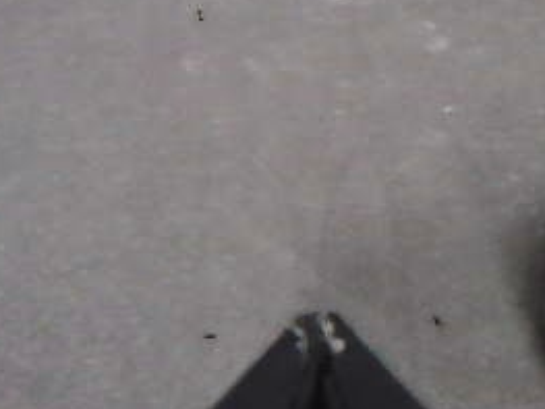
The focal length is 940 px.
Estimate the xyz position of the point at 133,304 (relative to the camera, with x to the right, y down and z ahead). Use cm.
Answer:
(-4.8, 3.4, 33.1)

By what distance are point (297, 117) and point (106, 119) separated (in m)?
0.088

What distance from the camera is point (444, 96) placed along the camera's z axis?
43.3 centimetres

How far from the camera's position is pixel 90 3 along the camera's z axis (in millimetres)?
545

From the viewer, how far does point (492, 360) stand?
0.979ft

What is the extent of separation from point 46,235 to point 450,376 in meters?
0.165

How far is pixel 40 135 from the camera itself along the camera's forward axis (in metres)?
0.426

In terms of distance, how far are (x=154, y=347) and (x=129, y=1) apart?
0.287m

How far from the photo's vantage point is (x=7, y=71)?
481 mm

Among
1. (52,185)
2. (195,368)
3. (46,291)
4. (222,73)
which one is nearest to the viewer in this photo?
(195,368)

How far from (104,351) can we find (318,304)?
0.072 m

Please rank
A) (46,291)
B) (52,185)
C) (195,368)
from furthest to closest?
(52,185)
(46,291)
(195,368)

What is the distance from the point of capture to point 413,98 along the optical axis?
0.433 metres

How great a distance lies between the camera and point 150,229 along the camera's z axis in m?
0.366

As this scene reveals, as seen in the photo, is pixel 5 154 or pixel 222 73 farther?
pixel 222 73

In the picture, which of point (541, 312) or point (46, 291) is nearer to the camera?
point (541, 312)

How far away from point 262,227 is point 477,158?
0.321ft

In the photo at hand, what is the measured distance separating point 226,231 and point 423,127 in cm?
10.8

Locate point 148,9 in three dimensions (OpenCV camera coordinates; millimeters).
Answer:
(-71, -111, 535)

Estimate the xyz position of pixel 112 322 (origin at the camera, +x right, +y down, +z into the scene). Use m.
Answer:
(-0.054, 0.040, 0.324)

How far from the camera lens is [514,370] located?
0.964 feet

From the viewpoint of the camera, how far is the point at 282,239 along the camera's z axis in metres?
0.354

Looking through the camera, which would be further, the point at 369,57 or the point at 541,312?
the point at 369,57
